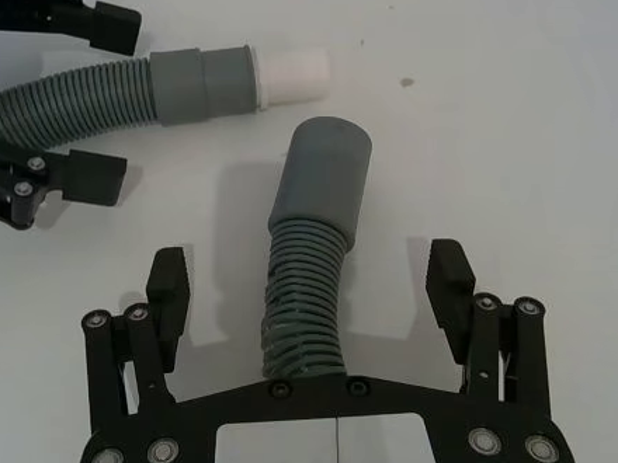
**Question:** Compared with the spot at pixel x=54, y=459, is the spot at pixel x=361, y=239 closer to the camera? Answer yes or no.
**Answer:** no

**Question:** What's the camera depth reading for the spot at pixel x=191, y=63?
**Answer:** 176 millimeters

**Question:** In this picture, how far from the camera is the spot at pixel x=260, y=129?
**Answer:** 197 millimeters

**Question:** Quick one: the spot at pixel x=573, y=142 or the spot at pixel x=326, y=270, which is farther out from the camera?
**Answer:** the spot at pixel x=573, y=142

**Question:** What's the depth of the spot at pixel x=200, y=4 in this frame?
**Answer:** 225 millimeters

